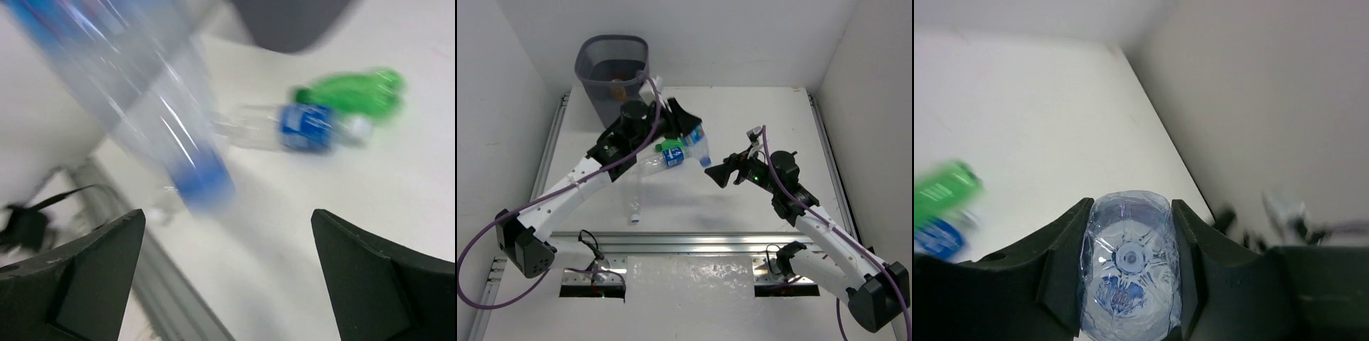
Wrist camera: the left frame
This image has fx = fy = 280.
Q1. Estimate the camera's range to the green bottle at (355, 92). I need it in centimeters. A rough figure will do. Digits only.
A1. 39

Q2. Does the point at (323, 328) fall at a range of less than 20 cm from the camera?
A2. no

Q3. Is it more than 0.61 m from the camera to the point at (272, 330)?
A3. no

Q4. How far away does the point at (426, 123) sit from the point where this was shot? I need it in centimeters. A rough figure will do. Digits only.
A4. 36

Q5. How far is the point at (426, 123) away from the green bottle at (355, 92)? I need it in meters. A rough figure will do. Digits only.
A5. 0.10

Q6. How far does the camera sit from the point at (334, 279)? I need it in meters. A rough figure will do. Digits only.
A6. 0.12

